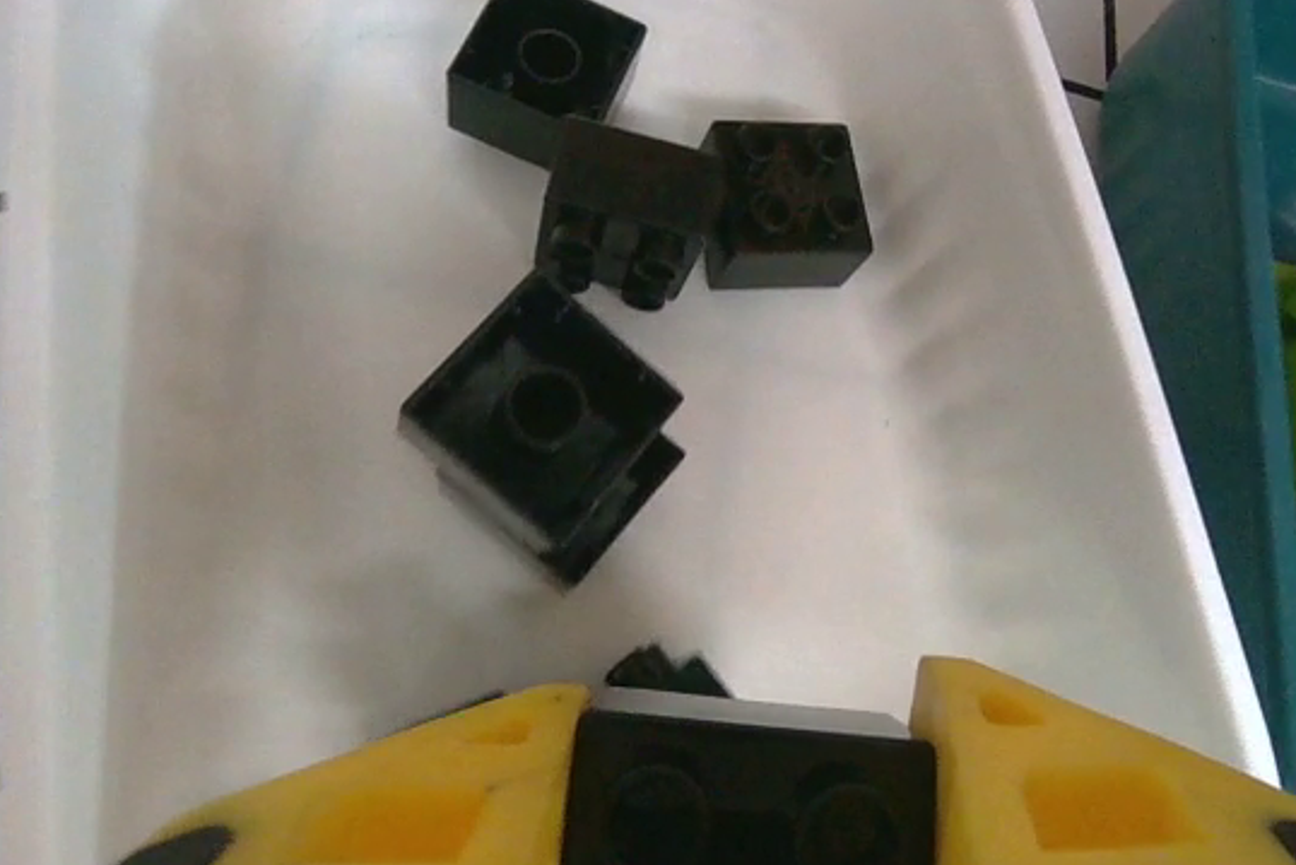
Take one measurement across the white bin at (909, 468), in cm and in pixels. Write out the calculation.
Actual size ~ 16.3 cm
Opposite edges: (5, 374), (1109, 229)
Size in the image = sqrt((1109 - 5)**2 + (374 - 229)**2) = 1113 px
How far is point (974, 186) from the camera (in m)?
0.19
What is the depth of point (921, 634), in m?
0.20
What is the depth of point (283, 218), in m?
0.19
